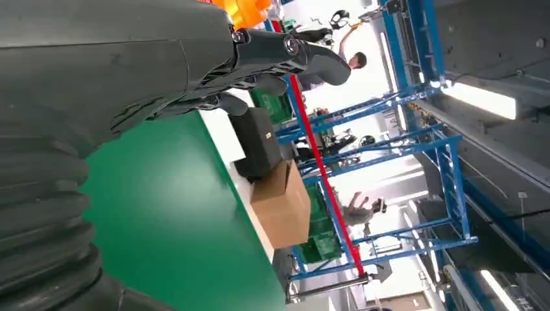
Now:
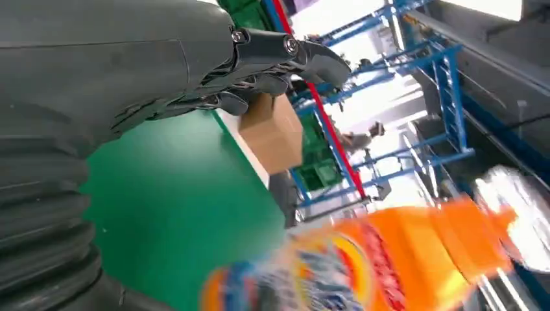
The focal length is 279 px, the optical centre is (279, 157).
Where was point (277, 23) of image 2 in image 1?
[292, 101]
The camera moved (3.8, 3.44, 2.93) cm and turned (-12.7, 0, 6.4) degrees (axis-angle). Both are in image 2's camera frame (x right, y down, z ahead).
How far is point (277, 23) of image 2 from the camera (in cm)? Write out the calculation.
Same point in image 1: (292, 101)
Lens distortion: small
With the camera's turn undone = (292, 101) rotated by (12.7, 0, -6.4) degrees = (283, 31)
Parallax in y = 31 - 23 = 8 px, too small to triangulate
Depth ≈ 202.4 cm
